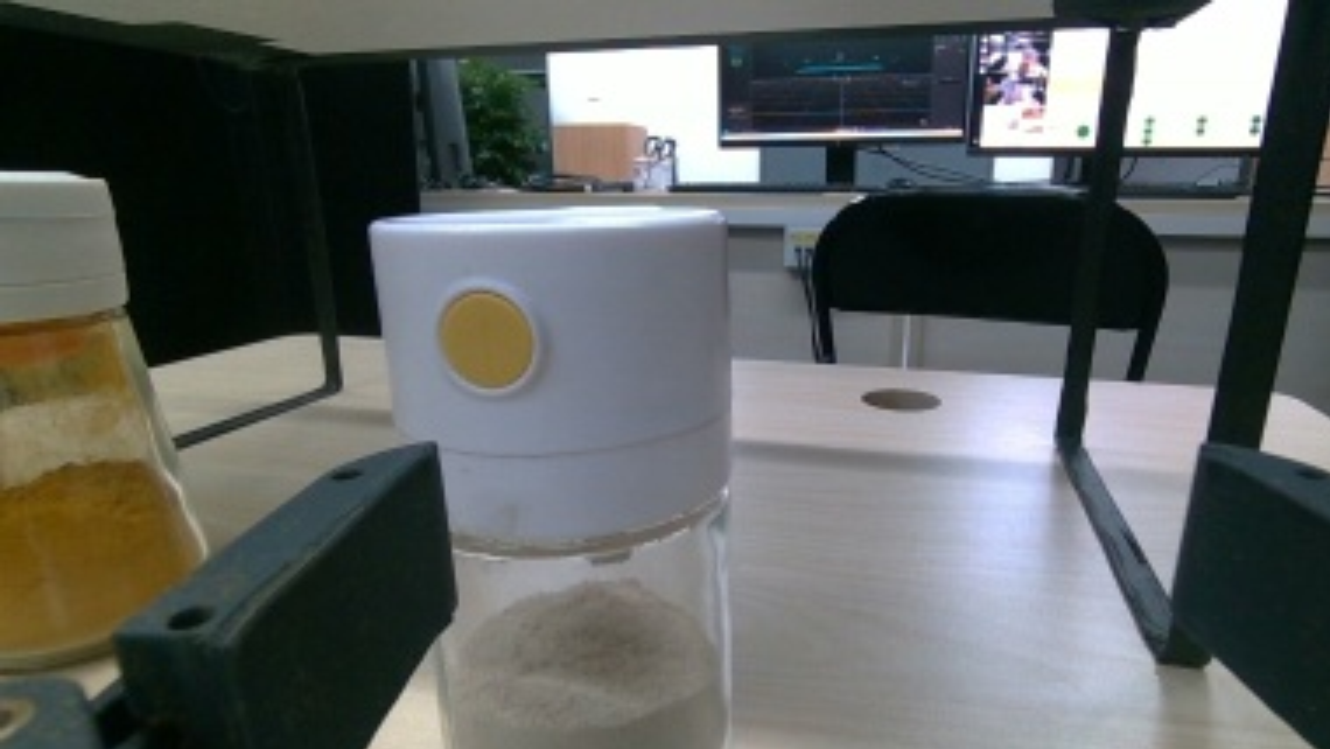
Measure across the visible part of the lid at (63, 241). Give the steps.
Actual size: about 3.9 cm
Edges: (63, 173), (63, 316)
Apparent size = 316 - 173 = 143 px
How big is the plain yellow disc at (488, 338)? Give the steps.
Actual size: about 1.5 cm
Edges: (488, 292), (488, 386)
Apparent size = 386 - 292 = 94 px
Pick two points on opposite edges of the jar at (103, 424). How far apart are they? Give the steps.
Actual size: about 14.0 cm
Edges: (103, 183), (103, 649)
Apparent size = 649 - 183 = 466 px
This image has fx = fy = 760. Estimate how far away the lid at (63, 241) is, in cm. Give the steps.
Distance = focal length * actual size / apparent size = 760 * 3.9 / 143 = 20.7 cm
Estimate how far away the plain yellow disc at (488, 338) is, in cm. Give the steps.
Distance = focal length * actual size / apparent size = 760 * 1.5 / 94 = 12.1 cm
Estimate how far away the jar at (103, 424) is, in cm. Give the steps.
Distance = focal length * actual size / apparent size = 760 * 14.0 / 466 = 22.8 cm
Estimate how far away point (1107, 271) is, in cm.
93.6
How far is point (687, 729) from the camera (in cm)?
15.4
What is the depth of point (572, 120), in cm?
428.4
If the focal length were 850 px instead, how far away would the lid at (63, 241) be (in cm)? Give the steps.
Distance = focal length * actual size / apparent size = 850 * 3.9 / 143 = 23.2 cm
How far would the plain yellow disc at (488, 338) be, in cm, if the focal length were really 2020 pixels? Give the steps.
Distance = focal length * actual size / apparent size = 2020 * 1.5 / 94 = 32.2 cm
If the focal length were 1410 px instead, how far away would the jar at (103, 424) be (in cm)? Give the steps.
Distance = focal length * actual size / apparent size = 1410 * 14.0 / 466 = 42.4 cm
